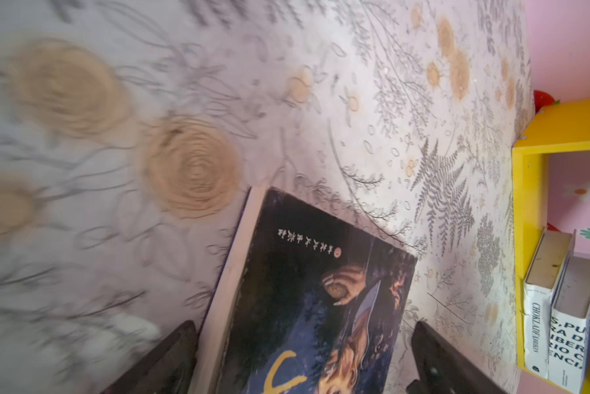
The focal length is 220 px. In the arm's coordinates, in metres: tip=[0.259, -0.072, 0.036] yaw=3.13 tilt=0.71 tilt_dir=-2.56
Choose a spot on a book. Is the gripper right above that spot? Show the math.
Book: pixel (304, 316)
Going straight down, the gripper lands at: (290, 322)
Offset right in the image: about 0.008 m
Offset up in the image: about 0.000 m
Image right, in the arm's axes = (cos(yaw), sin(yaw)) = (cos(3.13), sin(3.13)) = (-1.000, 0.012)
Image up, in the arm's axes = (-sin(yaw), cos(yaw)) = (-0.012, -1.000)
Move = offset right * image right + offset up * image up = 0.008 * (-1.000, 0.012) + 0.000 * (-0.012, -1.000) = (-0.008, 0.000) m
Target = tip + move = (0.259, -0.072) + (-0.008, 0.000) = (0.251, -0.072) m
Distance to move = sqrt((-0.008)^2 + 0.000^2) = 0.008 m
Lined up (within 0.02 m)? 0.008 < 0.02, so yes
